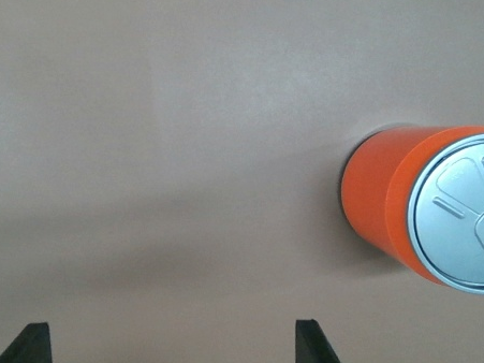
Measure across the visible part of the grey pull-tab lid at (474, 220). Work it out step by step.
Physical size ~ 16.2 cm
Edge pixels: (474, 136), (474, 291)
Size in pixels = 291 - 136 = 155 px
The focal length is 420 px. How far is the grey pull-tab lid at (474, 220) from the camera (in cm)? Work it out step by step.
Distance from the camera = focal length * physical size / size in pixels = 420 * 16.2 / 155 = 43.9 cm
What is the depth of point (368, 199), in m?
0.520
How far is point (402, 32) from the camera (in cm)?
59.7
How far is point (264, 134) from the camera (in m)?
0.621
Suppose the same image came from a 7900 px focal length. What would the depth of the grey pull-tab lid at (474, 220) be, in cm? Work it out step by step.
Distance from the camera = focal length * physical size / size in pixels = 7900 * 16.2 / 155 = 825.7 cm
